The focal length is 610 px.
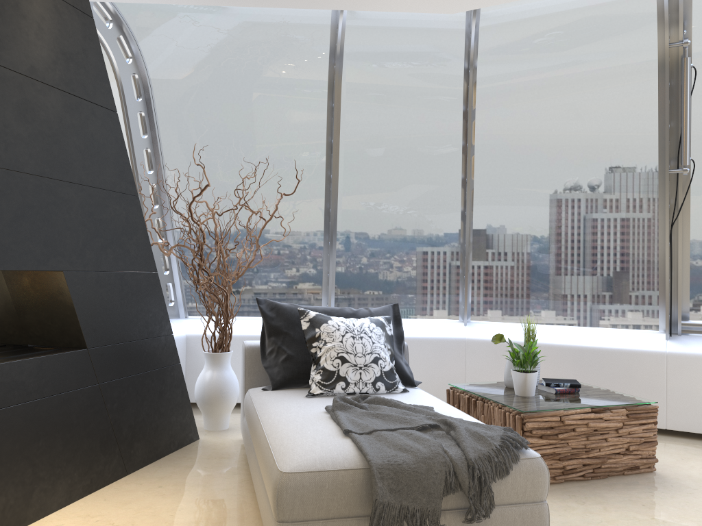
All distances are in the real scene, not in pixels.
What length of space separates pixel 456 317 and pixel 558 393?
196 cm

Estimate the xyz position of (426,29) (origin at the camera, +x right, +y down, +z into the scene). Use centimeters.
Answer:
(60, -186, 484)

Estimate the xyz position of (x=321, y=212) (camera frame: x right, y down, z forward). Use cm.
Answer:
(-27, -45, 544)

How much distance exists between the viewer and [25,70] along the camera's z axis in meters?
2.71

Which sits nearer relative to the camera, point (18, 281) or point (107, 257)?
point (18, 281)

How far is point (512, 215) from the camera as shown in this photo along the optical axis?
17.5ft

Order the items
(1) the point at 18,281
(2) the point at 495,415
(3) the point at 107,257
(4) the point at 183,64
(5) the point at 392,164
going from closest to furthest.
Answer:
1. (1) the point at 18,281
2. (3) the point at 107,257
3. (2) the point at 495,415
4. (4) the point at 183,64
5. (5) the point at 392,164

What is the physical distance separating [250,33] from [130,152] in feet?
4.47

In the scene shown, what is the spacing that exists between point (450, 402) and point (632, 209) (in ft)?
7.23

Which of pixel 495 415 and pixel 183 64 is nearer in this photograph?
pixel 495 415

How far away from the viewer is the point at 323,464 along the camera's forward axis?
238 centimetres

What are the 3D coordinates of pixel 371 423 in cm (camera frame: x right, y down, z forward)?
(10, 74, 278)

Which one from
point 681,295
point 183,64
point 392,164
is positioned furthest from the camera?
point 392,164

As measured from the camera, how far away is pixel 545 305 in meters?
5.39

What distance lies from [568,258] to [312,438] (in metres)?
3.36

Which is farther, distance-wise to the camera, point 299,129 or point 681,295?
point 299,129

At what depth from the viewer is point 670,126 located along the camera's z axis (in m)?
4.54

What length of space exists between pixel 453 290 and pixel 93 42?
3715 mm

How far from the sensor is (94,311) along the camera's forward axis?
317cm

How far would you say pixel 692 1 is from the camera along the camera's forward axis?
13.7 feet

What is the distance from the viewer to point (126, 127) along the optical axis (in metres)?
4.88

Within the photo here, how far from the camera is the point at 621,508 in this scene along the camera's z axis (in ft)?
10.1

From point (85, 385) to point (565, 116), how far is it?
401 cm
